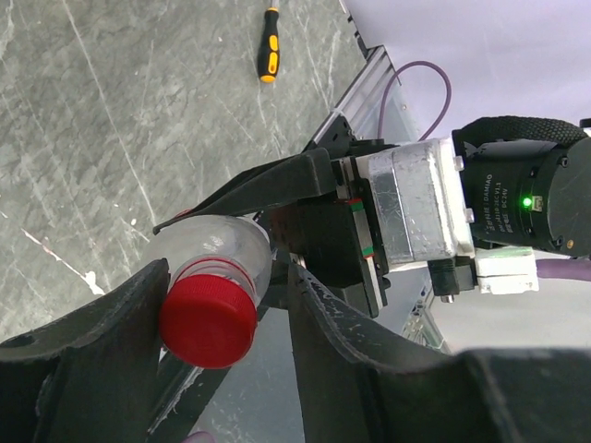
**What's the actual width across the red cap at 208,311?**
Roughly 3.0 cm.

